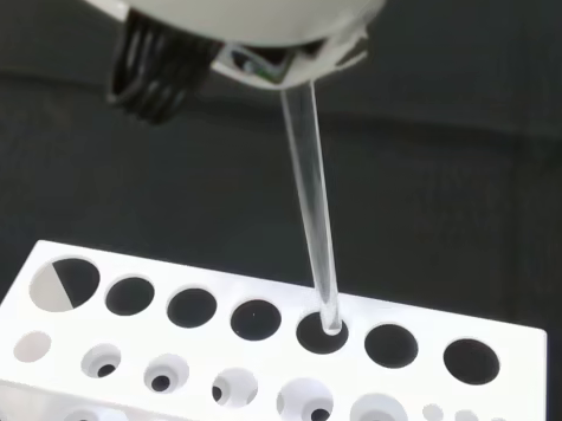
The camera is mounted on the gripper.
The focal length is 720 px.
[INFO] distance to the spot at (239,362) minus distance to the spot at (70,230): -16.4 centimeters
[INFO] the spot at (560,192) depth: 46.3 centimeters
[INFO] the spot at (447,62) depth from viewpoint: 55.2 centimeters
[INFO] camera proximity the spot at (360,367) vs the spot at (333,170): the spot at (360,367)
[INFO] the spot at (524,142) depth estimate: 49.3 centimeters
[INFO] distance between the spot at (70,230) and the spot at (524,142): 30.5 centimeters
